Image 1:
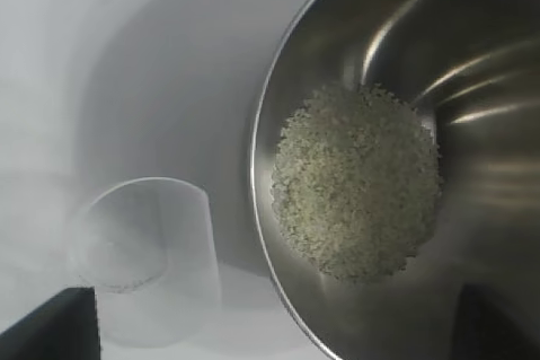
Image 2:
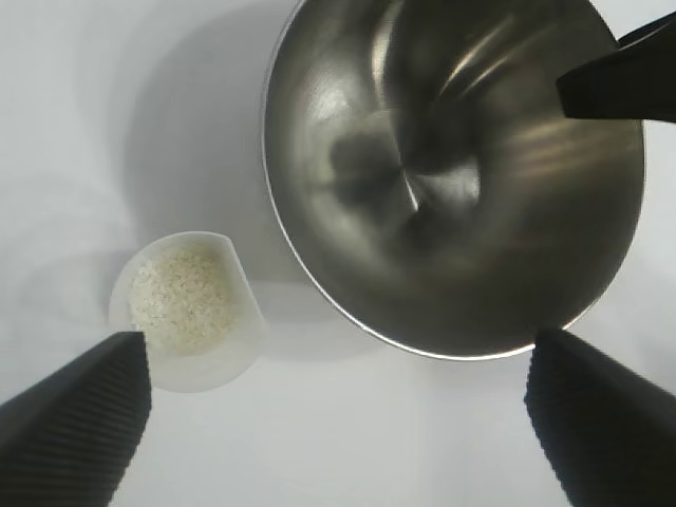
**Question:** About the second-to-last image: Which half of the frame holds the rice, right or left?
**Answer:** right

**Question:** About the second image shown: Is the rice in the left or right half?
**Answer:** left

